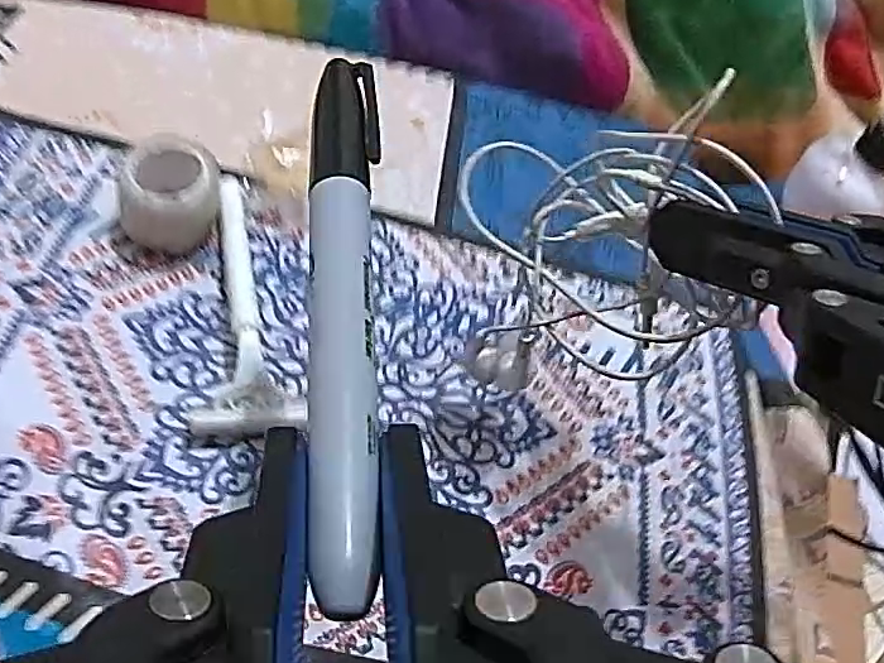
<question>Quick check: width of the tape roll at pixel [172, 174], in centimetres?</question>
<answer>3.5 cm.</answer>
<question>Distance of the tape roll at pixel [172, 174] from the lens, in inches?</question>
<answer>10.8 in.</answer>
